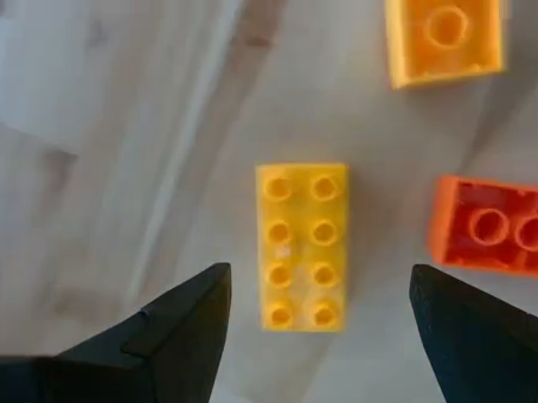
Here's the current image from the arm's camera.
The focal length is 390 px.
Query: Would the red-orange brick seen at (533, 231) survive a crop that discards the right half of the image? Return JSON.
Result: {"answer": "no"}
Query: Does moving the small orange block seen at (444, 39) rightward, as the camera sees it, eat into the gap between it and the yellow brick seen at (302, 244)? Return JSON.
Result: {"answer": "no"}
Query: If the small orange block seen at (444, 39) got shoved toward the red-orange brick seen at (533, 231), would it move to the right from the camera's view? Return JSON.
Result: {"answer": "yes"}
